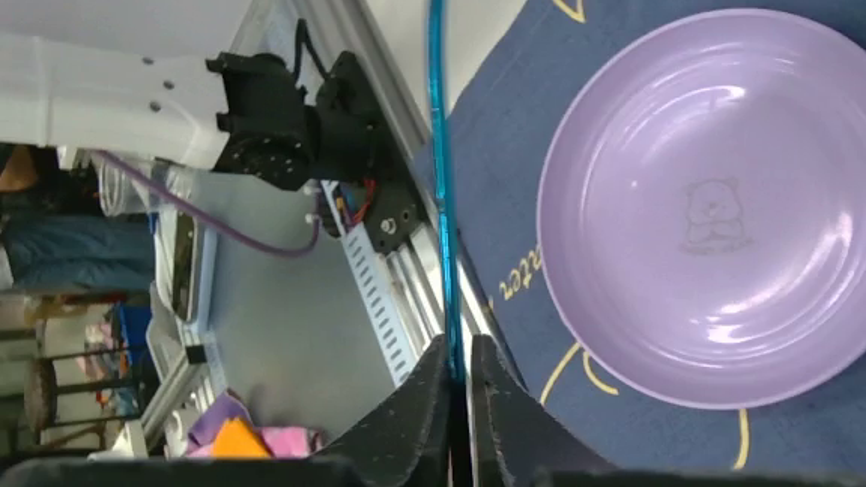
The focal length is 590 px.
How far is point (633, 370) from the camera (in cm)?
32.9
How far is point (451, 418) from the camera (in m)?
0.095
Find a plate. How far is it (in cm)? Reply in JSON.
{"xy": [737, 188], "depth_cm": 30.4}
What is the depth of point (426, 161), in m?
0.484
